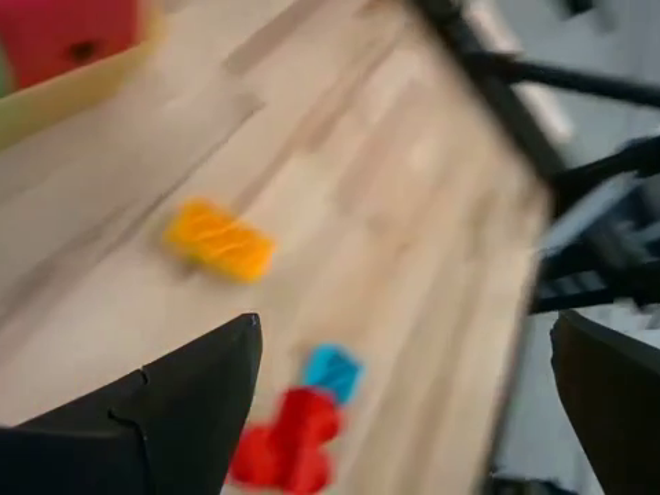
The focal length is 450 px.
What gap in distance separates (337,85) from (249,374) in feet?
1.192

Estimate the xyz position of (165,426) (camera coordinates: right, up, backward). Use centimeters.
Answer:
(-2.5, -2.7, -6.8)

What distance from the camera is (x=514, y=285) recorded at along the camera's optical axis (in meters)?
0.508

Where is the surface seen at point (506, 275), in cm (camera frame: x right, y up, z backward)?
(20.6, -3.3, -50.4)

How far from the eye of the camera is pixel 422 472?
0.362m

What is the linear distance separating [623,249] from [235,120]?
0.633 meters

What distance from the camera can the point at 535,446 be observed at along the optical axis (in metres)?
0.429

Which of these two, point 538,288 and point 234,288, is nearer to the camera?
point 234,288

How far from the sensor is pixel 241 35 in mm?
365

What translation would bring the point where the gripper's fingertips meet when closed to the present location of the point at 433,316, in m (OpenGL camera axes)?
(0.080, -0.046, -0.307)

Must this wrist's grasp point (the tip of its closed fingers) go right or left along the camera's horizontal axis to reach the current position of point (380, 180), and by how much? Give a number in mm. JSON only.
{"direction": "right", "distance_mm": 29}

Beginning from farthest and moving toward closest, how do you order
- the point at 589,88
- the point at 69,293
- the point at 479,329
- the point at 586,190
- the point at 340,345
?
the point at 586,190 → the point at 589,88 → the point at 479,329 → the point at 340,345 → the point at 69,293

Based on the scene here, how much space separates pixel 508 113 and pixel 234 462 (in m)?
0.514

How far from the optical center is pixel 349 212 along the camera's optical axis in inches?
15.23

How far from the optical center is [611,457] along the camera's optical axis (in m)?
0.078

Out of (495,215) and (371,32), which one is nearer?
(371,32)

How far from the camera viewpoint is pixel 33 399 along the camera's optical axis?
23.4cm

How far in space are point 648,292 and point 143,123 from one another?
73.3cm

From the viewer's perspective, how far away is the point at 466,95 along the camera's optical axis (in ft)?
1.789

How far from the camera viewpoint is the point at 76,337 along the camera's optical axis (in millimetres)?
251

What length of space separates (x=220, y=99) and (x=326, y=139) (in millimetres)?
95

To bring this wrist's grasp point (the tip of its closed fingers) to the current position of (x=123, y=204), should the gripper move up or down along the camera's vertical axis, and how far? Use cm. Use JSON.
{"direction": "up", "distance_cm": 4.7}

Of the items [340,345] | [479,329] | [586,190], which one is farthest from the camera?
[586,190]

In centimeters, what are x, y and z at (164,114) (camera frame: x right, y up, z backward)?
(-11.2, 9.0, -31.1)

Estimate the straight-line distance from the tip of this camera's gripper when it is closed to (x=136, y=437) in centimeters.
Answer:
6.5

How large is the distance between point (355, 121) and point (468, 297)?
21.0 cm

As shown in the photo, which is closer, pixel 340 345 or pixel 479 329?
pixel 340 345
